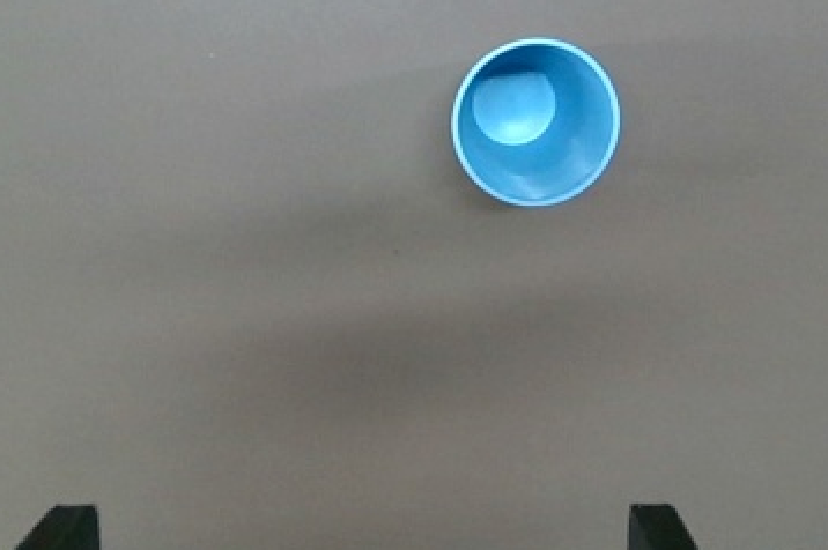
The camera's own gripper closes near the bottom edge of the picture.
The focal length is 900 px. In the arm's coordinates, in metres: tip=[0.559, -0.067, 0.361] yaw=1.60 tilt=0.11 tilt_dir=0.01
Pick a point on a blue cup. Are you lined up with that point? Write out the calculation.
Blue cup: pixel (537, 112)
Going straight down, the gripper lands at: (407, 164)
Gap right in the picture ≈ 0.077 m
Gap up in the picture ≈ 0.030 m
Picture right, in the arm's axes = (cos(yaw), sin(yaw)) = (cos(1.60), sin(1.60)) = (-0.029, 1.000)
Picture up, in the arm's axes = (-sin(yaw), cos(yaw)) = (-1.000, -0.029)
Move = gap right · picture right + gap up · picture up = 0.077 · (-0.029, 1.000) + 0.030 · (-1.000, -0.029) = (-0.032, 0.076) m
Goal = tip + move = (0.559, -0.067) + (-0.032, 0.076) = (0.527, 0.009) m
Length of the move = √((-0.032)² + 0.076²) = 0.082 m
Lined up (within 0.02 m)? 0.082 ≥ 0.02, so no
